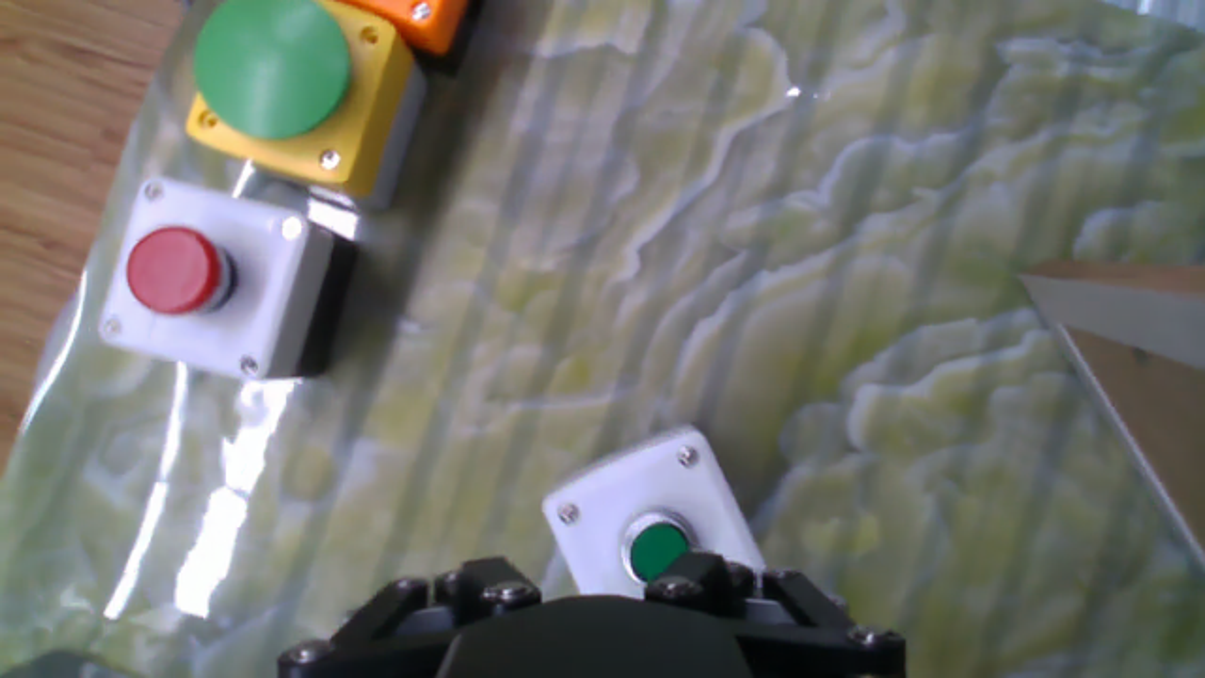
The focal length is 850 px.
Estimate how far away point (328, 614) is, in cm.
40.8
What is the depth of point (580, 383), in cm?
40.0
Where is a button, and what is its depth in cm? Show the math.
Position in the image: (177, 270)
Edge pixels: (178, 226), (178, 313)
Apparent size = 313 − 226 = 87 px
Real size ≈ 3.1 cm
Depth = focal length × real size ÷ apparent size = 850 × 3.1 ÷ 87 = 30.3 cm
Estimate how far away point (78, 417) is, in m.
0.404
